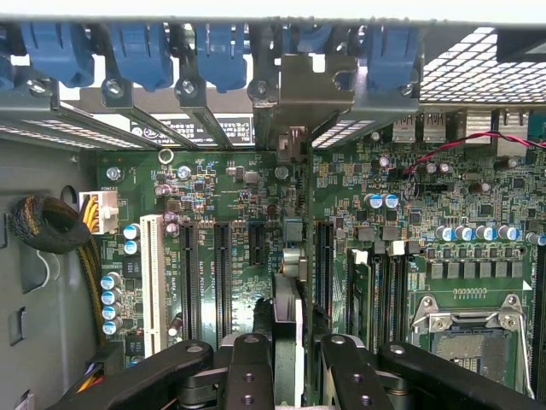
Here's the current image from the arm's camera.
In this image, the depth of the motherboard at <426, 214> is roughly 209 mm.
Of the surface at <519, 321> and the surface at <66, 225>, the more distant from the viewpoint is the surface at <519, 321>.
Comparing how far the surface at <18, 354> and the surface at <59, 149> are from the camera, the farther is the surface at <59, 149>.
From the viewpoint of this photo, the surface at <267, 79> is 93 mm away.
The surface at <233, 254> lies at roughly 205 mm from the camera.
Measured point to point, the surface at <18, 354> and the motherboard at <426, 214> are 225 mm apart.
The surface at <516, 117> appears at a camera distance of 177 mm.
